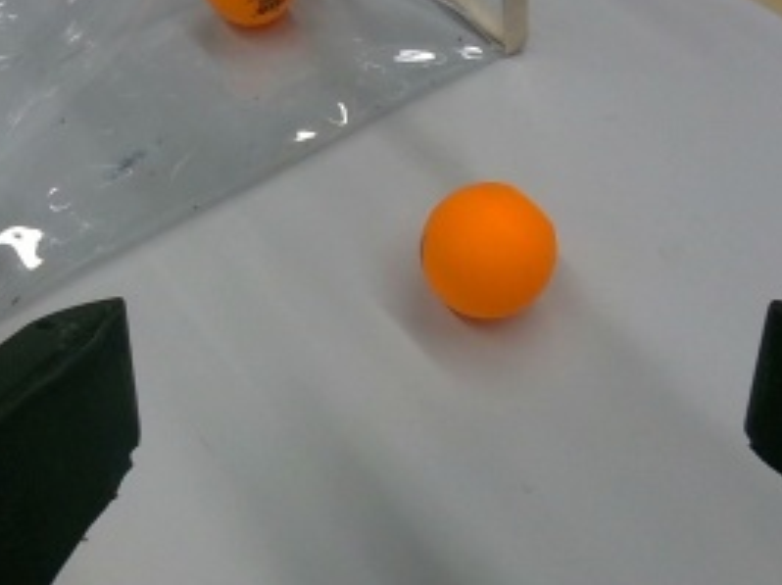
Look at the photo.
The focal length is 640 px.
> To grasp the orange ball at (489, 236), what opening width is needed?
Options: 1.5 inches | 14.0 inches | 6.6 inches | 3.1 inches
1.5 inches
